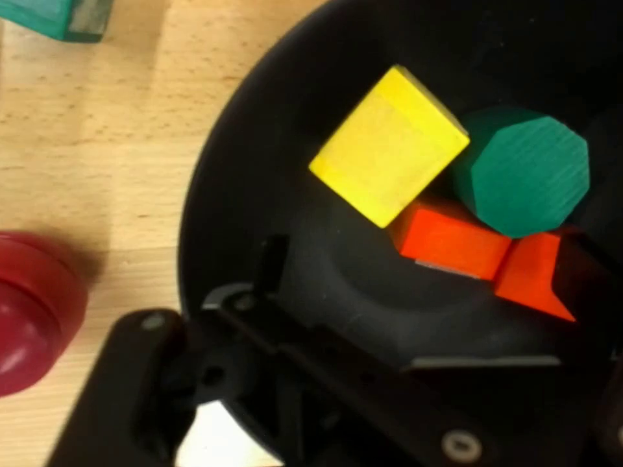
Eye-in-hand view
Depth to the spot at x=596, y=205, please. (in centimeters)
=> 17.2 centimeters
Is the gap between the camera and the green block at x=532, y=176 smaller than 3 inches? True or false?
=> false
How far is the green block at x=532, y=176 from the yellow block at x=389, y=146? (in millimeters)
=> 46 millimeters
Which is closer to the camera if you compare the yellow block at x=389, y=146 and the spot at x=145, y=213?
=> the yellow block at x=389, y=146
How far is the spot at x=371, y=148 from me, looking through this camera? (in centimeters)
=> 14.3 centimeters
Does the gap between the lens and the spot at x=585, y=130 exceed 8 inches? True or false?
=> false
